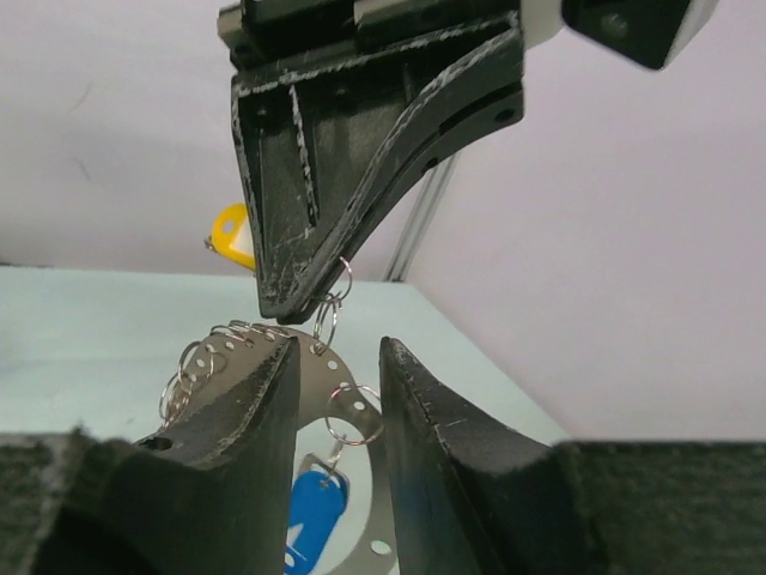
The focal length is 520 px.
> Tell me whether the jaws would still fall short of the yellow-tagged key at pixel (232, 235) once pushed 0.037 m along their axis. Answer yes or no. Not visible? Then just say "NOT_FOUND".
Yes.
